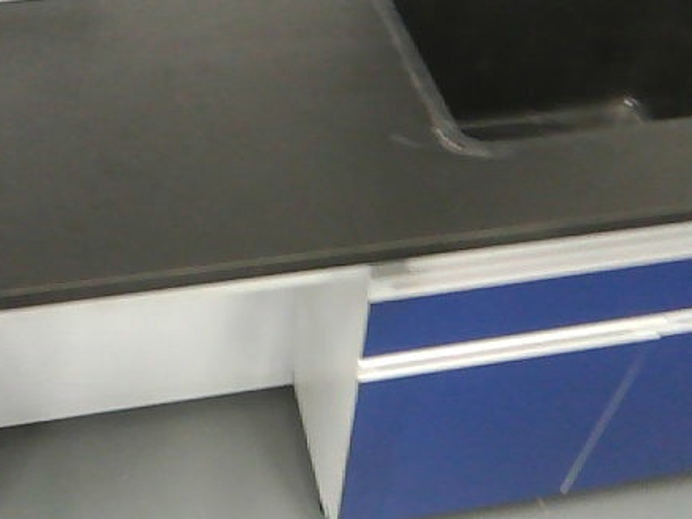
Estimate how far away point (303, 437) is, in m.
1.490
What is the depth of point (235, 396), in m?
1.521
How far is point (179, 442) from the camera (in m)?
1.499
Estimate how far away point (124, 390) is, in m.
1.438
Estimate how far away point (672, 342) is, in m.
1.009
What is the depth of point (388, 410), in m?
0.994
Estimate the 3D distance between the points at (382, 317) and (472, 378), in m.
0.188
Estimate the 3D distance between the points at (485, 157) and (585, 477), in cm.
66.9
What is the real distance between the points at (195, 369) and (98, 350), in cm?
18.8
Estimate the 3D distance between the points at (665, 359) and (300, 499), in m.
0.669
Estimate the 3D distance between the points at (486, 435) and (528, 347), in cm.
19.6
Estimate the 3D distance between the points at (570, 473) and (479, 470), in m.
0.184
